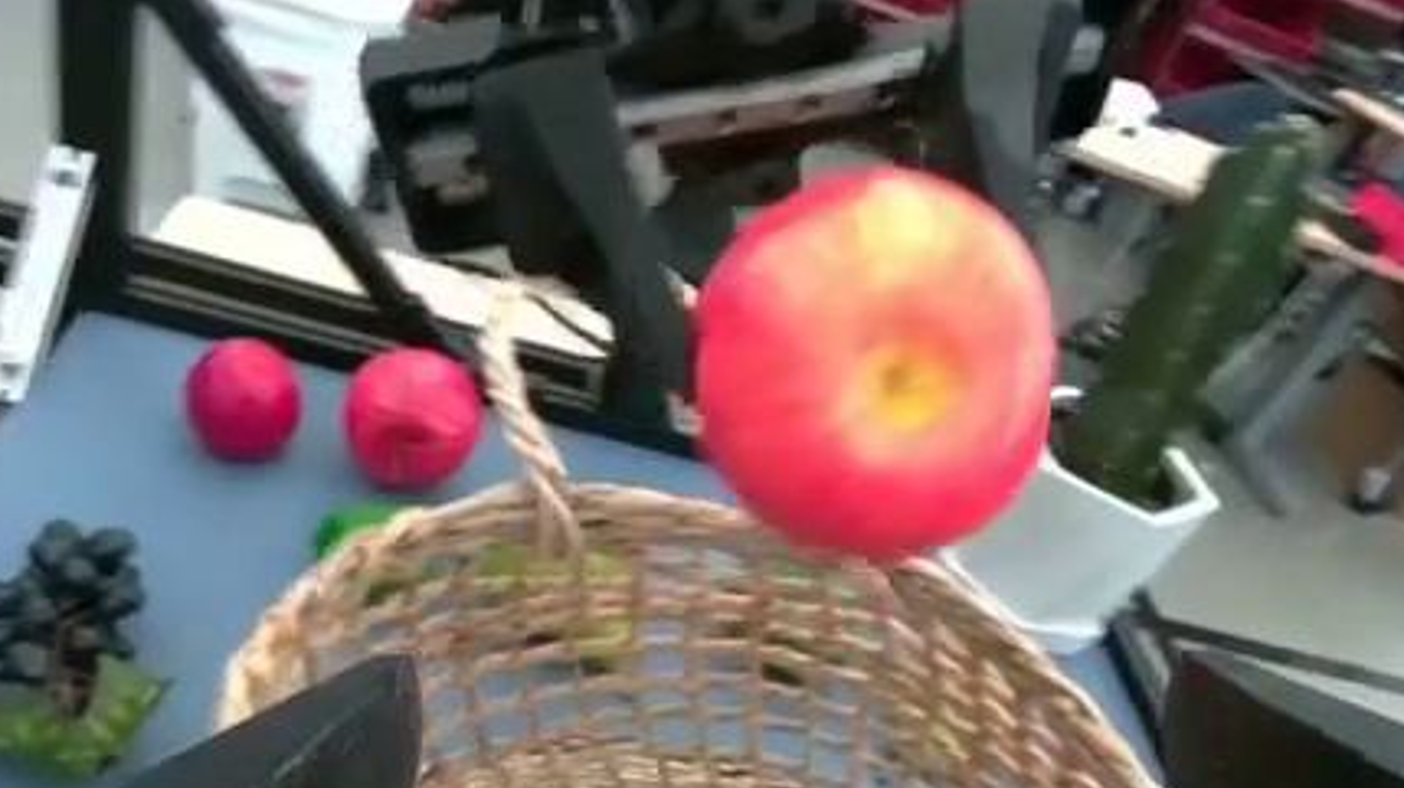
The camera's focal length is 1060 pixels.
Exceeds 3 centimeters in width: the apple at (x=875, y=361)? yes
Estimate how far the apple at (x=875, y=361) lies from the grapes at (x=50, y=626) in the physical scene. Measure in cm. 40.5 centimeters
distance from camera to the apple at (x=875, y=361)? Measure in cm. 18.3 centimeters
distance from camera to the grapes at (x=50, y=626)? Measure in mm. 444 millimeters
